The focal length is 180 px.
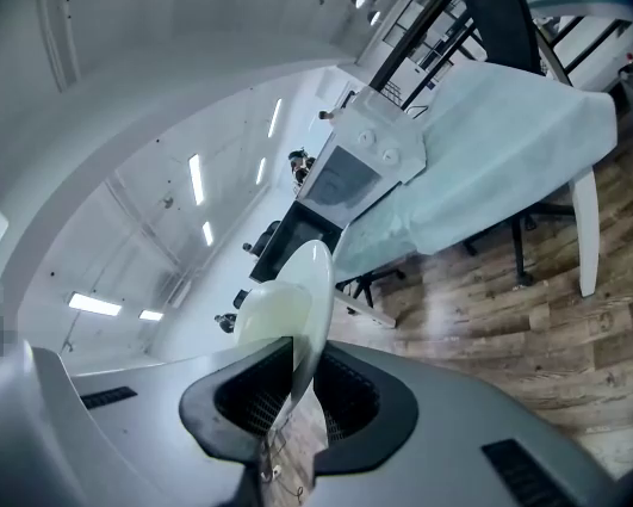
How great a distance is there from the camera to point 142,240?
2.755 m

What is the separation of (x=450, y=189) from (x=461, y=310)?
83.3 cm

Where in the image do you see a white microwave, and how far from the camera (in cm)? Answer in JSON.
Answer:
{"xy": [346, 175], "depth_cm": 54.7}

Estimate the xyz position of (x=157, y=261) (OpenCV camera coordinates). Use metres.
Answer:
(-3.843, 0.227, 3.489)

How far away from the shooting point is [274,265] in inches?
24.52

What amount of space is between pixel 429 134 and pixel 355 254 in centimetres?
45.9

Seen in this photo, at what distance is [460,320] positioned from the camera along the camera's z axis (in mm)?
775

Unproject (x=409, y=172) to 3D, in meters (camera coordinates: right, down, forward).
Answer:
(0.245, -0.211, 0.420)

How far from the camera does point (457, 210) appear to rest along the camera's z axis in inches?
11.95

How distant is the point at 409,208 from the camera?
1.317 ft

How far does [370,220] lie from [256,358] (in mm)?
576

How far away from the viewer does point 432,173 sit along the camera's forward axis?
37.0 centimetres

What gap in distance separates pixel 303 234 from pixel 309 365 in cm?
62.6

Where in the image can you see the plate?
[312, 283]

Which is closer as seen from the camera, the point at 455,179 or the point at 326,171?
the point at 455,179

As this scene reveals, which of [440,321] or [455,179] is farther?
[440,321]

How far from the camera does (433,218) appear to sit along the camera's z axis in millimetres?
345

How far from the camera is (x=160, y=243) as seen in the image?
336.7 cm

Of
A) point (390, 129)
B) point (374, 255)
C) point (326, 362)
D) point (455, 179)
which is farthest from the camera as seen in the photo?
point (374, 255)
